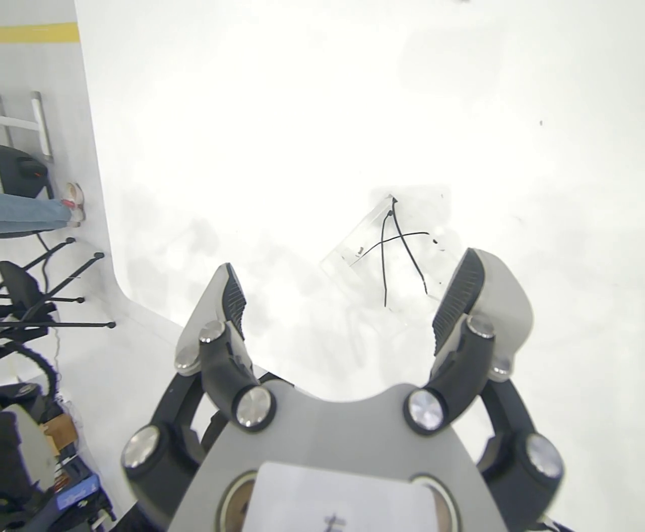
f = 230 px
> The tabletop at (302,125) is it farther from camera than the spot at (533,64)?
Yes.
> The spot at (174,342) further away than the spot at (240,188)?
Yes.
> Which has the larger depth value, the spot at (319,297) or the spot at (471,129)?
The spot at (319,297).
